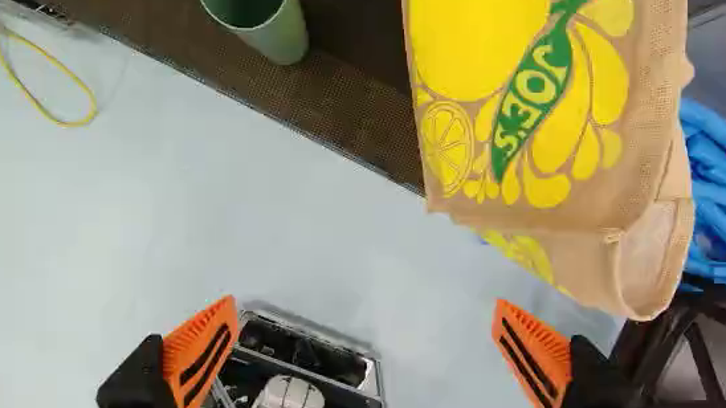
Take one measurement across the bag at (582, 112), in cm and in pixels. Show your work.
Real size ≈ 27.1 cm
Opposite edges: (417, 114), (676, 111)
Size in pixels = √((676 − 417)² + (114 − 111)²) = 259 px
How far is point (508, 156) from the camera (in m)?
0.33
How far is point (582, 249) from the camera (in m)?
0.24
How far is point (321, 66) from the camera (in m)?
0.45
